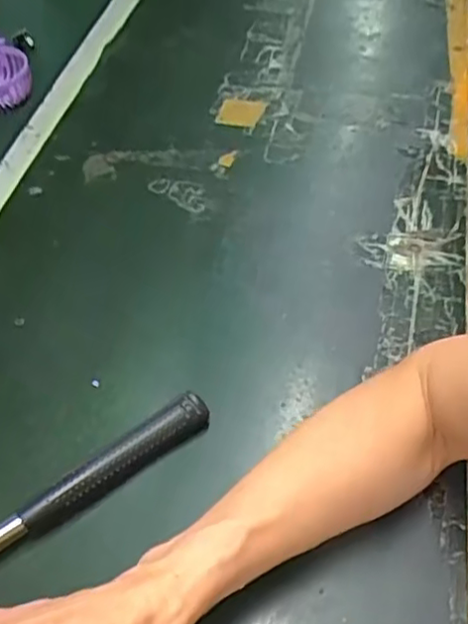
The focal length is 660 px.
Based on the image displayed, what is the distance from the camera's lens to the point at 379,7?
2.762 feet

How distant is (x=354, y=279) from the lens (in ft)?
1.730

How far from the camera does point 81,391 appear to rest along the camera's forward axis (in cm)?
46.1

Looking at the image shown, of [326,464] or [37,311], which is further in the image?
[37,311]

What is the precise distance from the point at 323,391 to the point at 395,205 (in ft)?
0.689

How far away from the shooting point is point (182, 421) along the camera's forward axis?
0.423 meters

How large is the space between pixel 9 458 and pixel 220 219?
0.262 metres

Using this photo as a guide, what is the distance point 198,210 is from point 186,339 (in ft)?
0.484

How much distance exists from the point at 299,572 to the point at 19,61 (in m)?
0.657

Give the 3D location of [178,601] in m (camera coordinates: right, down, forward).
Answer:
(-0.026, 0.135, 0.295)

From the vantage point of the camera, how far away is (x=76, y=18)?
56.13 inches

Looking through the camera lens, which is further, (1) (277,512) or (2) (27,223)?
(2) (27,223)

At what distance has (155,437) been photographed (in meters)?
0.416

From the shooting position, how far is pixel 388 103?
69.0cm

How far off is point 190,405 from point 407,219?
0.269m

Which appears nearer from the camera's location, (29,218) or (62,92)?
(29,218)

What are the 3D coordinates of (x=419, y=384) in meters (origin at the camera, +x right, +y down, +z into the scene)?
(0.103, 0.040, 0.355)

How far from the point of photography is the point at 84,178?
2.062ft

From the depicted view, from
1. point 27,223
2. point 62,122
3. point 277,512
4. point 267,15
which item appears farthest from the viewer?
point 267,15

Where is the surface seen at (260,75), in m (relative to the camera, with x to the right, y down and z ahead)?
(0.030, -0.251, 0.738)

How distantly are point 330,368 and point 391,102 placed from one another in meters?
0.349

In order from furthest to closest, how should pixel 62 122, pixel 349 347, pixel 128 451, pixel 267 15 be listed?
1. pixel 267 15
2. pixel 62 122
3. pixel 349 347
4. pixel 128 451

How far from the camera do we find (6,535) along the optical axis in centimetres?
37.4
